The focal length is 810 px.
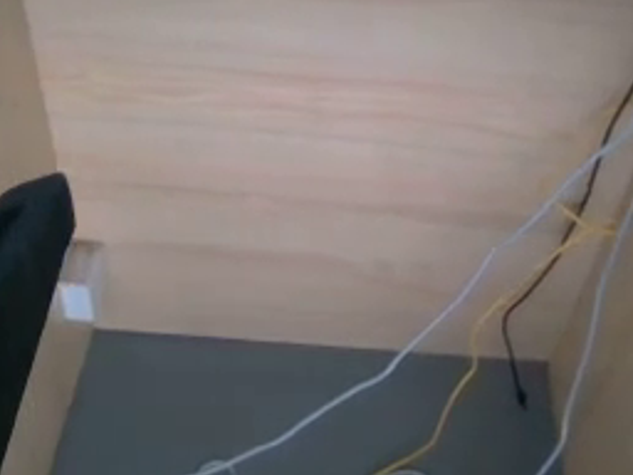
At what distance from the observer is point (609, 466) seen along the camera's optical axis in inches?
41.02

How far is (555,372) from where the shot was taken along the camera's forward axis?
4.160 feet

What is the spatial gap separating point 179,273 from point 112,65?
368mm

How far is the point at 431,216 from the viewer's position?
1119 millimetres

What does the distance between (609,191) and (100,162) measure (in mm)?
667

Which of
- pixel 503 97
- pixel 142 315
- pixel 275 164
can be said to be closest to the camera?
pixel 503 97

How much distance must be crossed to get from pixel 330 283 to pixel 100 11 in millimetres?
524

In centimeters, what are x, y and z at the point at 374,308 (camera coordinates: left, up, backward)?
(-9.1, -11.2, -126.5)

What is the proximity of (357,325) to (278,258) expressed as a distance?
0.192m

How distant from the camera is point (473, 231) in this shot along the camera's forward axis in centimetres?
113.8

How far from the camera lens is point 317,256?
1188 mm

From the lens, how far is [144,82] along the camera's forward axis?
986 mm

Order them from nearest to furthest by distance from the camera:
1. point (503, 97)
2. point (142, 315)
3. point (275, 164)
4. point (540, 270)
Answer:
point (503, 97)
point (275, 164)
point (540, 270)
point (142, 315)

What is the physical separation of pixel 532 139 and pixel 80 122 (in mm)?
573

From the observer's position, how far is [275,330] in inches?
51.87

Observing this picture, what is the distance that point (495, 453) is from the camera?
47.91 inches

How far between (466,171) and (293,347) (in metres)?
0.429

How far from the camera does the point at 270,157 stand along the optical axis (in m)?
1.060

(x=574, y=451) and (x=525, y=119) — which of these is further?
(x=574, y=451)

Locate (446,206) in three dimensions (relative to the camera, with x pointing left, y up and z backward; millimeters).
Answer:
(-178, 41, -1106)

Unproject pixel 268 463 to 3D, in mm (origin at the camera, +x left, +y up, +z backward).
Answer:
(69, -332, -1188)

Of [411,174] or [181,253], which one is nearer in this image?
[411,174]

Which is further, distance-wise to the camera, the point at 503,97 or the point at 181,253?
the point at 181,253
